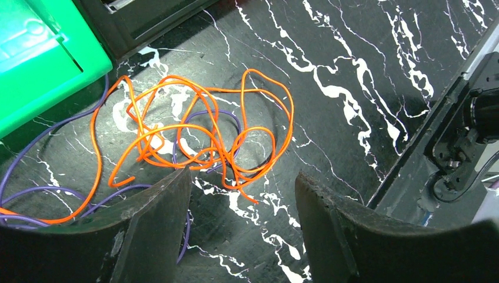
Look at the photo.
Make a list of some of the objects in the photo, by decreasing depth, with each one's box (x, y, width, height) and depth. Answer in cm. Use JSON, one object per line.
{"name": "orange wire", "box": [39, 69, 255, 155], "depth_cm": 17.6}
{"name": "black plastic tray", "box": [74, 0, 143, 64], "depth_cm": 13.6}
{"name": "green plastic bin", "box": [0, 0, 112, 138], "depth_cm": 12.1}

